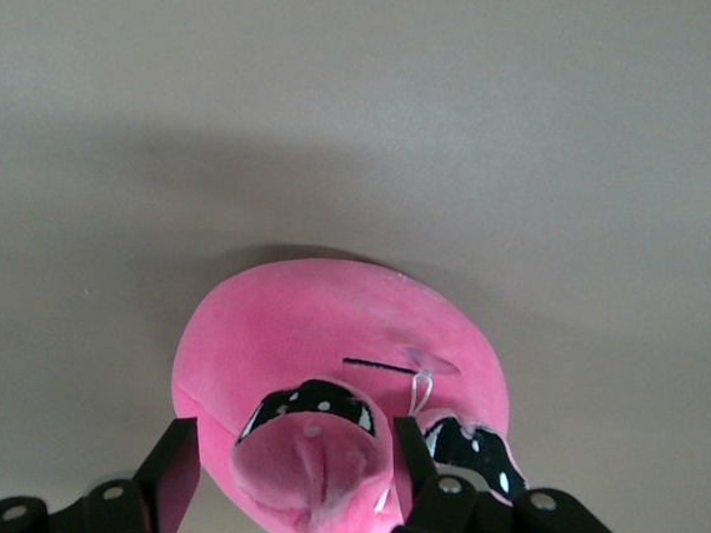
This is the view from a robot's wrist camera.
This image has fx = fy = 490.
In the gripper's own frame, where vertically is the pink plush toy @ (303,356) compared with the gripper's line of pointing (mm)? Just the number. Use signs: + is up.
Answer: 14
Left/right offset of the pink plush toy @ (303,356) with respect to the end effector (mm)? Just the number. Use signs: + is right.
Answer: 1
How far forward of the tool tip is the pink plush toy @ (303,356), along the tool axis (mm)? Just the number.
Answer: 46
